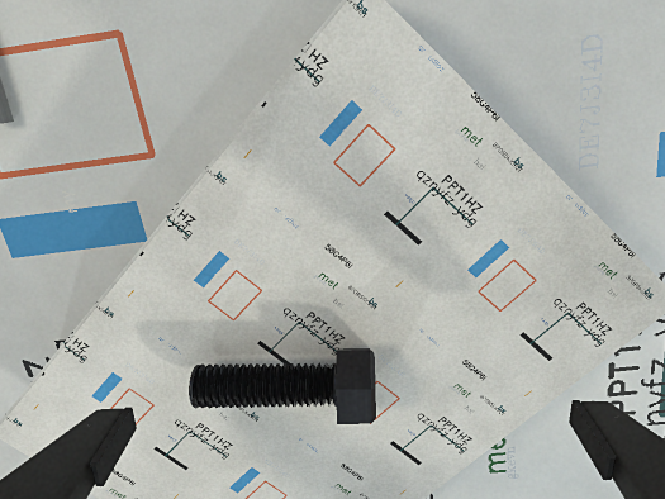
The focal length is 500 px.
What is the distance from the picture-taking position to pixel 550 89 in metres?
0.149

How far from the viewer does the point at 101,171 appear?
0.541 feet

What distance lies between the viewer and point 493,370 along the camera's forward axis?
0.478ft

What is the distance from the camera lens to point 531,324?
0.140m

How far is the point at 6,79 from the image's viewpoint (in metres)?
0.155

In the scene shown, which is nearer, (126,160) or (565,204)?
(565,204)

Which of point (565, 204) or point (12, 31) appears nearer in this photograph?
point (565, 204)

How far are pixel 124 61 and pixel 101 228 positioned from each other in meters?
0.056

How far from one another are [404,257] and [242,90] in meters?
0.072

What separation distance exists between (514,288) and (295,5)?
0.332 ft

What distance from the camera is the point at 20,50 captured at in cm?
15.2

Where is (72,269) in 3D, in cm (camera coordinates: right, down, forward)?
(-9.1, 0.7, 17.9)

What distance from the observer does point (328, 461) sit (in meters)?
0.161

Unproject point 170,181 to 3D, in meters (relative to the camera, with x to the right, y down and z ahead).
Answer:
(-0.053, -0.022, 0.165)

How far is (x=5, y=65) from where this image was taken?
154 millimetres

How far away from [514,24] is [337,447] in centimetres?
13.8
